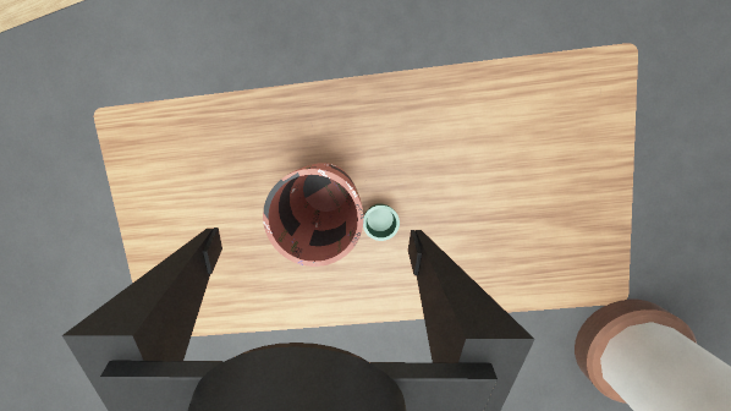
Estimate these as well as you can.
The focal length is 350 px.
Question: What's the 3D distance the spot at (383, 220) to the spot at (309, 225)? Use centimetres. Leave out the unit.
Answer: 6.9

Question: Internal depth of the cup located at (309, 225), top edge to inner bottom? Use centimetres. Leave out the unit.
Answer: 8.8

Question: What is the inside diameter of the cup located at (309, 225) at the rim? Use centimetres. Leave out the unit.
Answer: 5.3

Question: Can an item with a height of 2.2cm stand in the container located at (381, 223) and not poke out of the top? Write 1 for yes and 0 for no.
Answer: 0

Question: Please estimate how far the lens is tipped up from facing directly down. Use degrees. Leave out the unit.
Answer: 14

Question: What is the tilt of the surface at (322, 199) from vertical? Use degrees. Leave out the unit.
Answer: 90

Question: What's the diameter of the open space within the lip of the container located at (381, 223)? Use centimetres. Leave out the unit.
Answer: 2.5

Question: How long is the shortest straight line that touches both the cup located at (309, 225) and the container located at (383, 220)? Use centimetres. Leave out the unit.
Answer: 1.4

